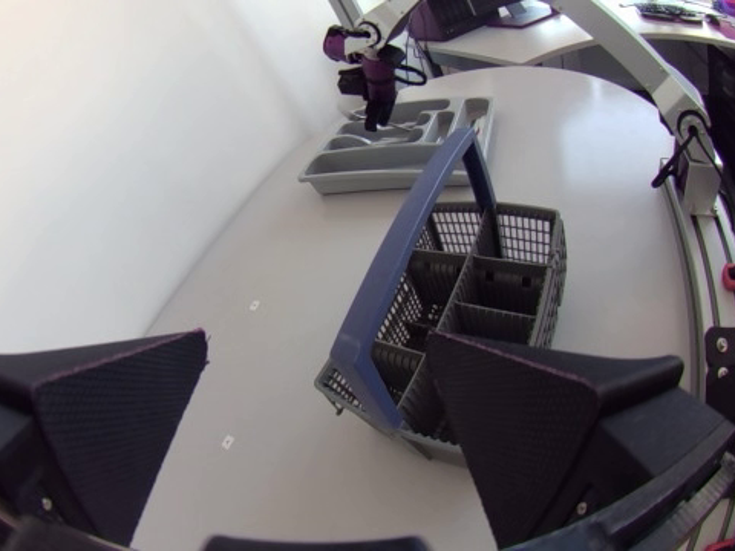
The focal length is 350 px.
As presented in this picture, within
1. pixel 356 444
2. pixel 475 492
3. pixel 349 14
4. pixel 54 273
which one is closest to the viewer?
pixel 475 492

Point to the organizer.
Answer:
[398,138]

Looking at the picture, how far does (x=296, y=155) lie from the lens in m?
0.899

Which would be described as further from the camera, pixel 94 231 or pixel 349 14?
pixel 349 14

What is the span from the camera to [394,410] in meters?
0.206

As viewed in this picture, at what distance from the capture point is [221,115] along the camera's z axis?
74.5cm

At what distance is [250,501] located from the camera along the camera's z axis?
32.1cm

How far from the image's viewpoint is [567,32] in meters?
0.827

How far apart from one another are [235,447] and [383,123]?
57.9 centimetres

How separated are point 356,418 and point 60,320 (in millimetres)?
580

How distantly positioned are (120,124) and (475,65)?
1.169 m

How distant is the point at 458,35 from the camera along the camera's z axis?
113.2cm

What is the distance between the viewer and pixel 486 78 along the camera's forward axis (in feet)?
2.558

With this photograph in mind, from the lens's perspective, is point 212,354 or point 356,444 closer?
point 356,444

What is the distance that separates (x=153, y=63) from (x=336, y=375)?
30.18 inches

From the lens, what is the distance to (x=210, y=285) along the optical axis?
639 millimetres

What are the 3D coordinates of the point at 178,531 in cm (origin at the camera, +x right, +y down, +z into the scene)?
(-22.2, 34.0, 30.6)

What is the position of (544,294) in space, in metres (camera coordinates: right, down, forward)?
(0.137, 0.017, 0.244)

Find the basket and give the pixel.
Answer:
(429, 215)
